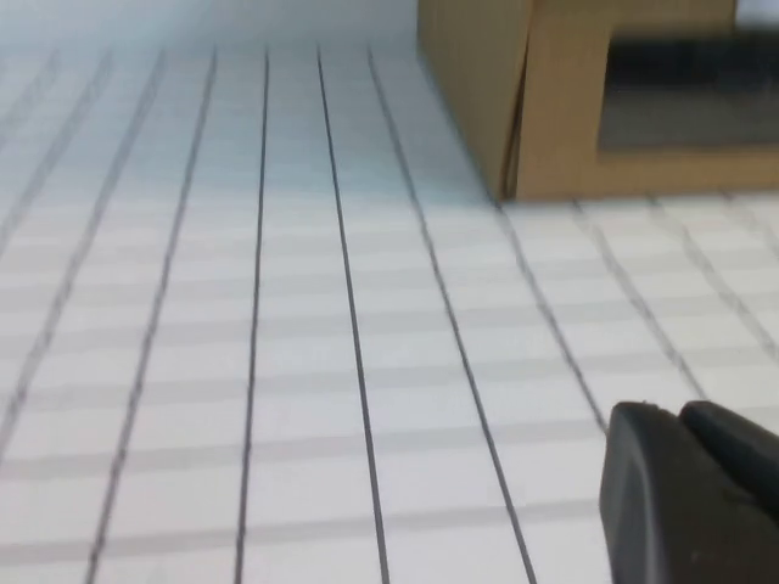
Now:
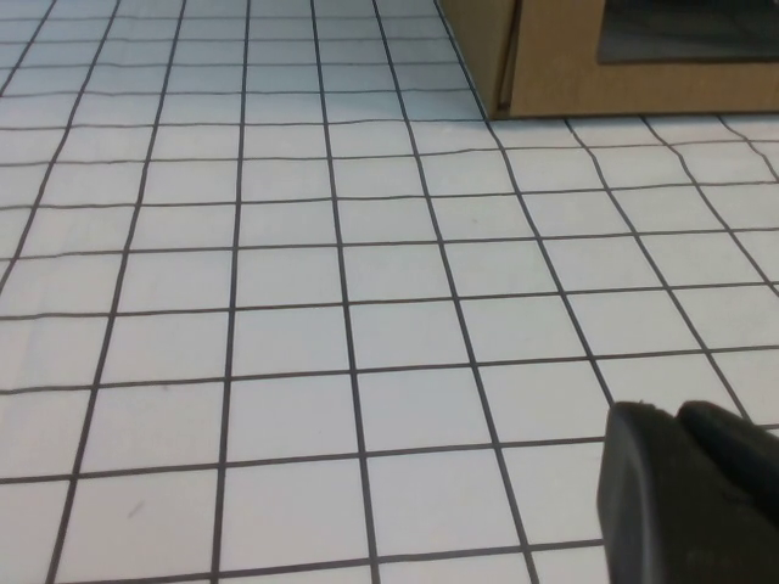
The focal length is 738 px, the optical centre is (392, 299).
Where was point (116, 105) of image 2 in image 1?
[141, 194]
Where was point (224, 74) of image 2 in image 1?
[243, 166]
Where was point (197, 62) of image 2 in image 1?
[218, 155]
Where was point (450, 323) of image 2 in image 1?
[461, 385]
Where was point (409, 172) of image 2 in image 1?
[420, 249]
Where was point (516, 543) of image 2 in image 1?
out of view
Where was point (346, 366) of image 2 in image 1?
[362, 431]
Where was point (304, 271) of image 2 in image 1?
[321, 342]
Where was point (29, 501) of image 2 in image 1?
out of view
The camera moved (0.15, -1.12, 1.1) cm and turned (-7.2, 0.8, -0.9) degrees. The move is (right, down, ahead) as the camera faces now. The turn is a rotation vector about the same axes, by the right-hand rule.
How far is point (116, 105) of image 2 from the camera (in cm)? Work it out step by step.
In image 1: (141, 194)
Lens distortion: small
With the camera's turn undone = (141, 194) rotated by (7.2, -0.8, 0.9) degrees = (125, 92)
Disparity in y = 92 - 105 = -13 px
Pixels from centre = 92 - 299 = -207 px
Depth = (focal length * move down - pixels from centre * move ahead) / disparity = (738 * (-1.12) - (-207) * 1.1) / (-13) = (-826.56 - (-227.7)) / (-13) = -598.86 / (-13) = 46.1 cm
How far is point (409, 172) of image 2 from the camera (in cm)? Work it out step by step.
In image 1: (420, 249)
Lens distortion: small
With the camera's turn undone = (420, 249) rotated by (7.2, -0.8, 0.9) degrees = (412, 155)
Disparity in y = 155 - 172 = -17 px
Pixels from centre = 155 - 299 = -144 px
Depth = (focal length * move down - pixels from centre * move ahead) / disparity = (738 * (-1.12) - (-144) * 1.1) / (-17) = (-826.56 - (-158.4)) / (-17) = -668.16 / (-17) = 39.3 cm
